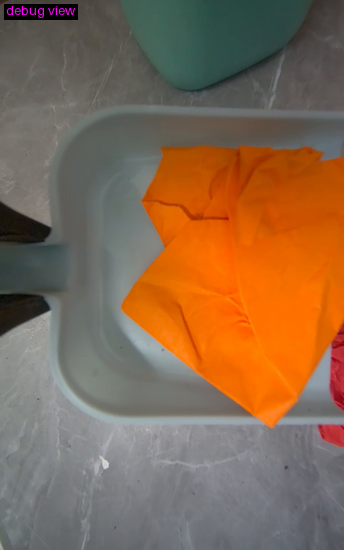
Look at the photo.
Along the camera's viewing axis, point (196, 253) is 78 mm out.
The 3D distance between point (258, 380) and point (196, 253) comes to 53 mm.
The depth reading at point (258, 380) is 72 mm.
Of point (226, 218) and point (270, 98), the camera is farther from point (270, 98).
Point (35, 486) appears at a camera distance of 206 mm.
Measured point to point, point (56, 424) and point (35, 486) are 63 mm apart.
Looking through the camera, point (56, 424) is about 212 mm away.
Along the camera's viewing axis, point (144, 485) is 195 mm out.
